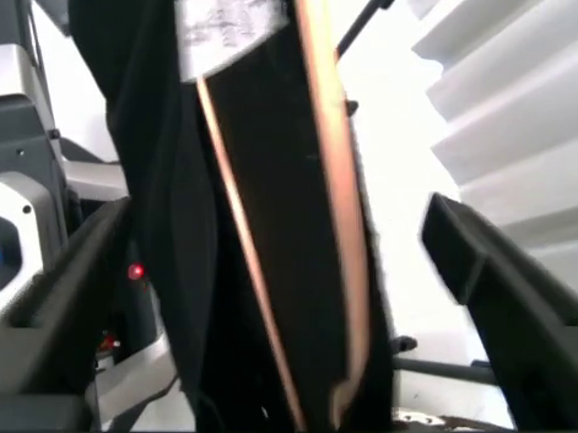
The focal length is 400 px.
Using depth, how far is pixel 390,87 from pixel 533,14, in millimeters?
roughly 414 millimeters
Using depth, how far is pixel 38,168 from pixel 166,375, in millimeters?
roughly 490 millimeters
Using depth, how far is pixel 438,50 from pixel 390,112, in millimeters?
roughly 228 millimeters
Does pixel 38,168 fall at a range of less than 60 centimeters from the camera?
Yes
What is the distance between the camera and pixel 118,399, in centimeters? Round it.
It's 65 centimeters away.
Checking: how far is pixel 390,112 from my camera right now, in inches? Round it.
51 inches from the camera.
